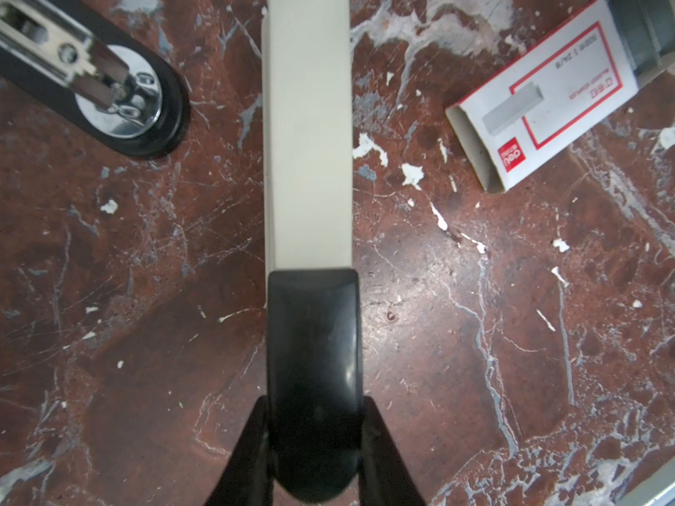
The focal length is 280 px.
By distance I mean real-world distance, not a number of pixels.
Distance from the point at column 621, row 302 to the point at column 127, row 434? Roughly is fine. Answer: Roughly 0.25 m
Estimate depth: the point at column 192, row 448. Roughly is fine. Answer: Roughly 0.13 m
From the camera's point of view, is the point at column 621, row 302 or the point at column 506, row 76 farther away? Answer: The point at column 621, row 302
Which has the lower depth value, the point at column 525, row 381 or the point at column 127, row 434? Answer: The point at column 127, row 434
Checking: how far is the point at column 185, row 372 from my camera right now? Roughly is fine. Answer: Roughly 0.13 m
